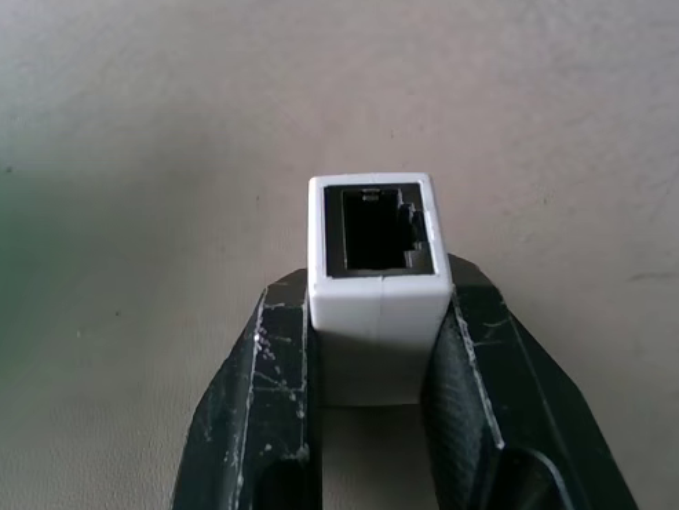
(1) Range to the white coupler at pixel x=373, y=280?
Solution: Depth: 7.1 cm.
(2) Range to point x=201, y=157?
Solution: 13.4 cm, roughly.
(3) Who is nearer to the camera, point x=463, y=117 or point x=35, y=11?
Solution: Closer: point x=463, y=117
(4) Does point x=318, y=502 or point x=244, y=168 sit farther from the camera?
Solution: Point x=244, y=168 is the more distant one.
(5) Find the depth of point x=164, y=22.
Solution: Depth: 17.6 cm.
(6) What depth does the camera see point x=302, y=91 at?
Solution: 15.0 cm, roughly.
